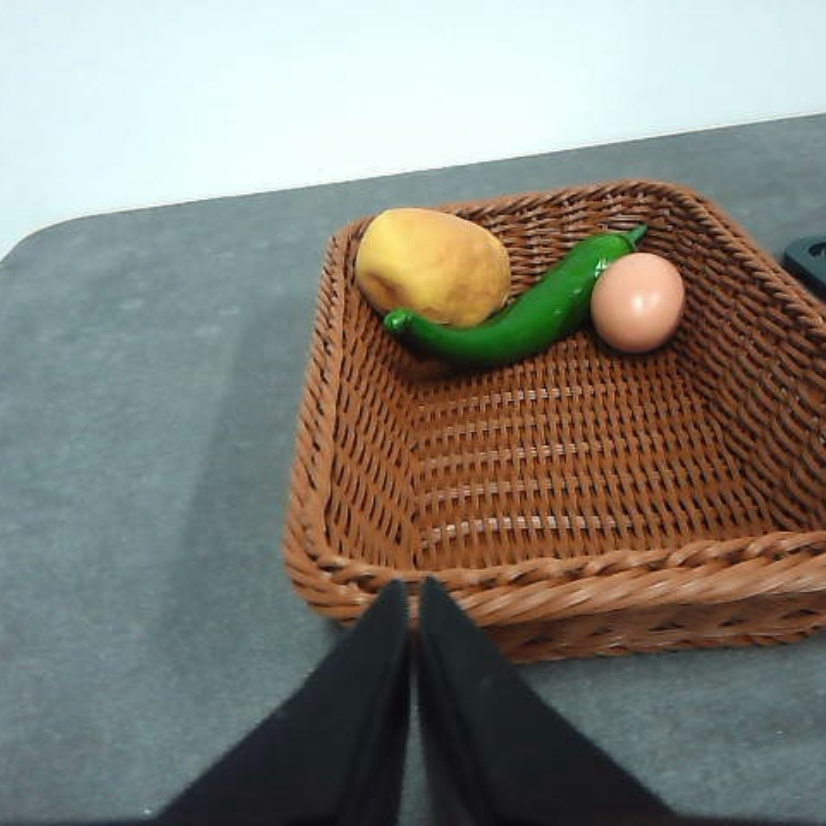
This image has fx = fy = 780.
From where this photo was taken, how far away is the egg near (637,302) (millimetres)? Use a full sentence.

The depth of the egg near (637,302) is 356 mm.

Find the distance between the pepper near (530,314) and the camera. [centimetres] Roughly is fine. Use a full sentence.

The depth of the pepper near (530,314) is 38 cm.

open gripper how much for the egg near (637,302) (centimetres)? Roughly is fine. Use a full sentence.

From the image, the width of the egg near (637,302) is estimated at 4 cm.

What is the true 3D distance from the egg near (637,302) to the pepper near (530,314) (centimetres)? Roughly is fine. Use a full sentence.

The real-world distance between the egg near (637,302) and the pepper near (530,314) is approximately 5 cm.

